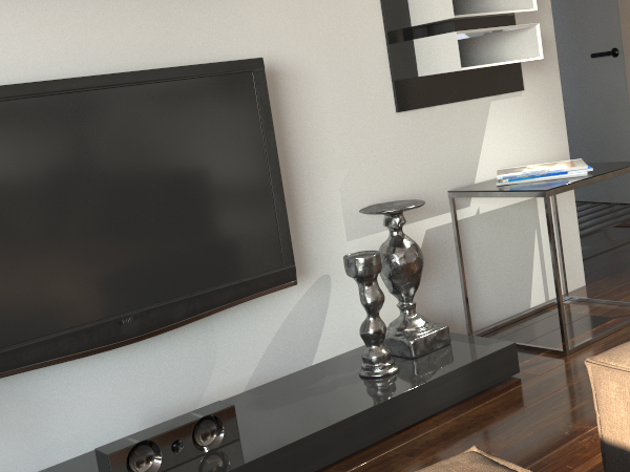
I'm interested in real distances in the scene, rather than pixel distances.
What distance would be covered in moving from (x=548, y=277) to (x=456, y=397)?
3.89ft

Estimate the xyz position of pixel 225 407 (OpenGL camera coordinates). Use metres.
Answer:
(-0.23, -0.45, -2.47)

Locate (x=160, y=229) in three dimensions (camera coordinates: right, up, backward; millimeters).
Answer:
(-419, 20, -2546)

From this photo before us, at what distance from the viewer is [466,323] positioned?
340cm

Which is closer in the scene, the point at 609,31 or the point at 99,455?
the point at 99,455

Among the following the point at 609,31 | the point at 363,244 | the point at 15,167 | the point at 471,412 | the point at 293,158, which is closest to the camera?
the point at 15,167

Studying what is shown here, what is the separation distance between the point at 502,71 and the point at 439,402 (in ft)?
4.76

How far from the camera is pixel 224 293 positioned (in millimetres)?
2667

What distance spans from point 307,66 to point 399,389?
1080 millimetres

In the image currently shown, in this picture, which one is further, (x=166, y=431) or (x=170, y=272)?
(x=170, y=272)

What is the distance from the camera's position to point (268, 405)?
272 centimetres

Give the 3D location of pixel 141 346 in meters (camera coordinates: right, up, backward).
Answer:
(-0.49, -0.31, -2.68)

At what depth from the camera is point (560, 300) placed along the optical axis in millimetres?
3029

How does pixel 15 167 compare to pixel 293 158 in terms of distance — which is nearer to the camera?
pixel 15 167

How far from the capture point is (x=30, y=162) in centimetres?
233

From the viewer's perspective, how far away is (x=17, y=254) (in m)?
2.32

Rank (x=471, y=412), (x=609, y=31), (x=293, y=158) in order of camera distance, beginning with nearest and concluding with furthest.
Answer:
1. (x=471, y=412)
2. (x=293, y=158)
3. (x=609, y=31)

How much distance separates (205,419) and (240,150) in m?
0.77

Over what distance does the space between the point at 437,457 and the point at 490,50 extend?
5.80 ft

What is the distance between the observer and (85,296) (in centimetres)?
243

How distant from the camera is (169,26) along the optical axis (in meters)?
2.69

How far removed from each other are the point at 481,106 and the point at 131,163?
1.55 meters

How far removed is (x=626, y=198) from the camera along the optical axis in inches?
227
